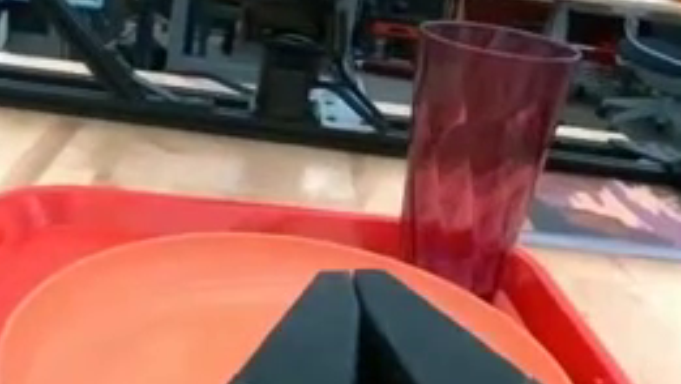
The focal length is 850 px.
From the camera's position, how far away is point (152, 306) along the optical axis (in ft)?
1.344

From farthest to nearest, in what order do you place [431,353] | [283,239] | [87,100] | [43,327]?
[87,100] → [283,239] → [43,327] → [431,353]

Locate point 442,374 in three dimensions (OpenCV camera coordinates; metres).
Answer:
(0.009, 0.016, 0.076)

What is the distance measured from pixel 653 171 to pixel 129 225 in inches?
18.89

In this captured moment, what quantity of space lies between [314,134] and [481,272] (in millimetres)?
285

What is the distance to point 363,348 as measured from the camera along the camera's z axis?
0.277 feet

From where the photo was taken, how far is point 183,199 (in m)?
0.528

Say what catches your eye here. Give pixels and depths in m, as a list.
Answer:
- cup (486, 160): 0.456 m

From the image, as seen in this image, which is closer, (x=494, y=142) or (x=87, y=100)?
(x=494, y=142)

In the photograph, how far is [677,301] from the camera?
0.561m

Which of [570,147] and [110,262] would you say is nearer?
[110,262]

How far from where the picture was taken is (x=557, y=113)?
17.92 inches

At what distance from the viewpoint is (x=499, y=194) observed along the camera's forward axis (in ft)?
1.521

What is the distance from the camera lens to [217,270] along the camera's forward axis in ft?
1.448

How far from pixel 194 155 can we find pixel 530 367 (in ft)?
1.185

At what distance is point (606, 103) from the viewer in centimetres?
398.9

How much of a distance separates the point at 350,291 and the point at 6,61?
0.803 m

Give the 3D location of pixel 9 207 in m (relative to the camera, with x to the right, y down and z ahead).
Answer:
(-0.197, 0.009, 0.486)
